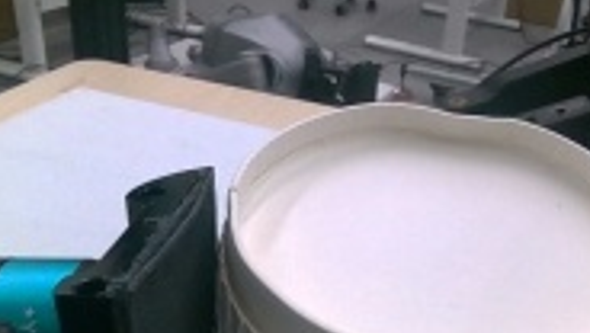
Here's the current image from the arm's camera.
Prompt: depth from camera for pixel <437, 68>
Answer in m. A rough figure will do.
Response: approx. 2.72 meters

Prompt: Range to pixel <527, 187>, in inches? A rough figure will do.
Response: approx. 4 inches

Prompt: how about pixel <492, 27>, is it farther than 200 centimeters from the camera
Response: yes

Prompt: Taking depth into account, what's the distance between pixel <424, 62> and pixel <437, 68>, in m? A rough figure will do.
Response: approx. 0.06 meters

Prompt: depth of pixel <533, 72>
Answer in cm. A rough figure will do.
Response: approx. 22 centimeters

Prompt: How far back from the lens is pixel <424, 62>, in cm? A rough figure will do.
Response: approx. 274 centimeters

